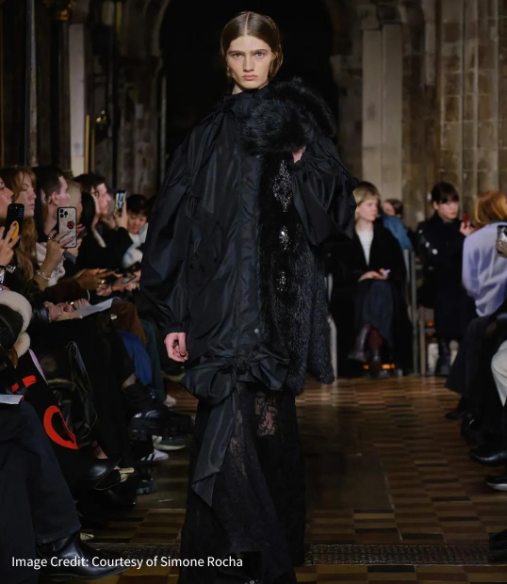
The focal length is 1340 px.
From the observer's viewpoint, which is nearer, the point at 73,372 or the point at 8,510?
the point at 8,510

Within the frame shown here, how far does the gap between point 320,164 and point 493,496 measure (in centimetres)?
243

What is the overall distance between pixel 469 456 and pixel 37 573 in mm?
3354

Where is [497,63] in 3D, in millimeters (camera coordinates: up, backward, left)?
(2579, -15070, -2750)

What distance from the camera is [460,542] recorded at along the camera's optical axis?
17.0ft

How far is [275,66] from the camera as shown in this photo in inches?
171

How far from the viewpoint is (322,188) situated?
14.0ft

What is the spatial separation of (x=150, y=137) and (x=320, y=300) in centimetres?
2055

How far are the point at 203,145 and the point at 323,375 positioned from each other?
866mm

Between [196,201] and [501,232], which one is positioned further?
[501,232]

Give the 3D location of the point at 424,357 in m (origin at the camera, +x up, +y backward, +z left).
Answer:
(-0.57, -11.72, -1.50)

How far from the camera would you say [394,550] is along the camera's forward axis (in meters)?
5.04

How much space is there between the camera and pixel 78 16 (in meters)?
17.7

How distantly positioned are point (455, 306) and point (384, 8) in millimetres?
11072

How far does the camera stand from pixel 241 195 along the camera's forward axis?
423 centimetres

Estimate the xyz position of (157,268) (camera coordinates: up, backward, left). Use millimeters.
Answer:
(73, -4207, 301)

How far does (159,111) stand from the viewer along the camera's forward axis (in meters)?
24.9

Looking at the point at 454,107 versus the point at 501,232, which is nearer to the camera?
the point at 501,232

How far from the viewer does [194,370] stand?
4.16 meters

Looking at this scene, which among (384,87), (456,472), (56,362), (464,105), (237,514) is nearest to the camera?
(237,514)

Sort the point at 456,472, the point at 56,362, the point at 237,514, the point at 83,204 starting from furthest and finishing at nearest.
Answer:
the point at 83,204
the point at 456,472
the point at 56,362
the point at 237,514

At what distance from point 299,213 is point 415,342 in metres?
7.58

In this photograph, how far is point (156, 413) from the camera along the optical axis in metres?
6.49
